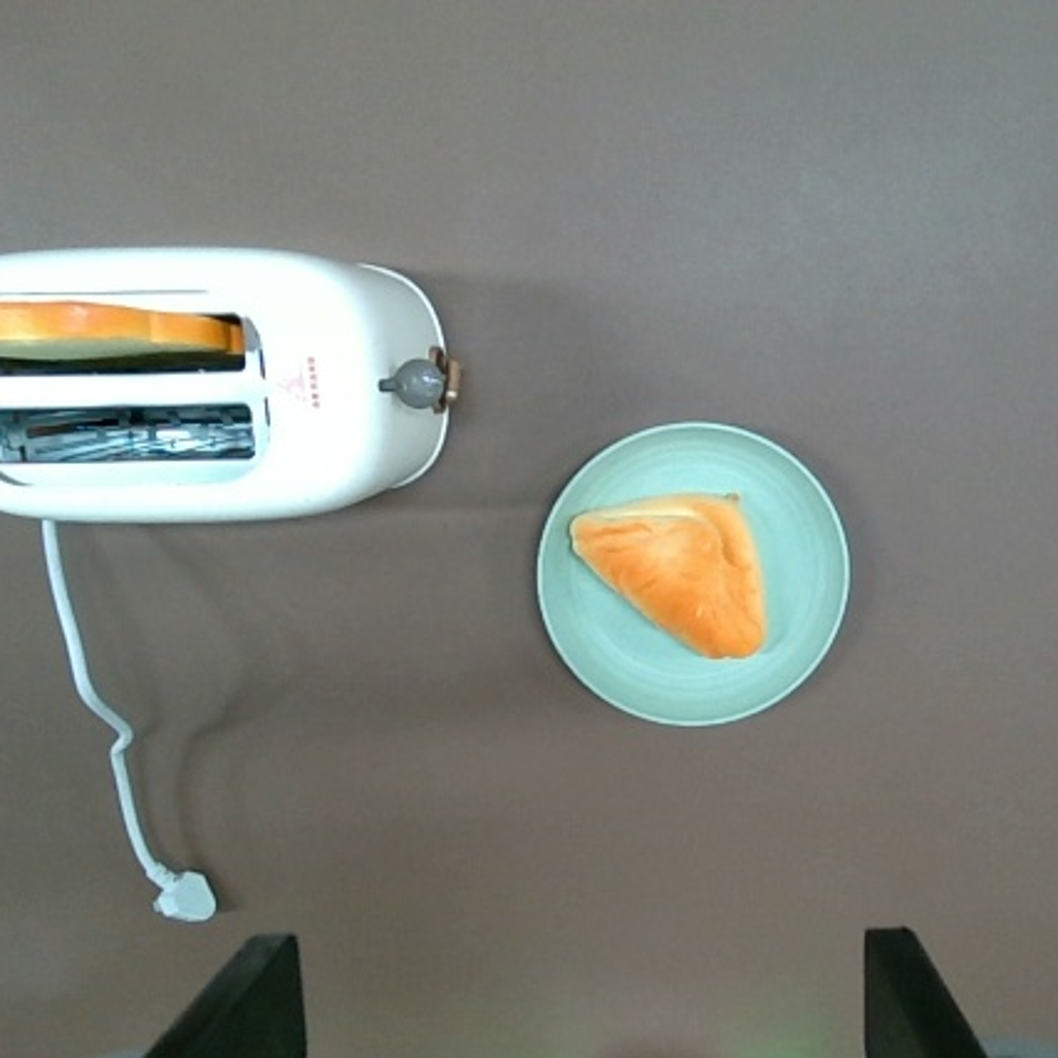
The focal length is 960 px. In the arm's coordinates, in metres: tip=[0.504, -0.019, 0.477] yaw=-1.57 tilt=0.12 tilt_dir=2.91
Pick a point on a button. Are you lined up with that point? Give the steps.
Button: at (419, 382)
Spot straight below the gripper: (659, 501)
Gap right in the picture ≈ -0.114 m
Gap up in the picture ≈ 0.080 m
Picture right, in the arm's axes = (cos(yaw), sin(yaw)) = (cos(-1.57), sin(-1.57)) = (0.001, -1.000)
Picture up, in the arm's axes = (-sin(yaw), cos(yaw)) = (1.000, 0.001)
Move = gap right × picture right + gap up × picture up = -0.114 × (0.001, -1.000) + 0.080 × (1.000, 0.001) = (0.080, 0.114) m
Goal = tip + move = (0.504, -0.019) + (0.080, 0.114) = (0.584, 0.095) m
Length of the move = √(0.080² + 0.114²) = 0.139 m
Lined up (within 0.02 m)? 0.139 ≥ 0.02, so no
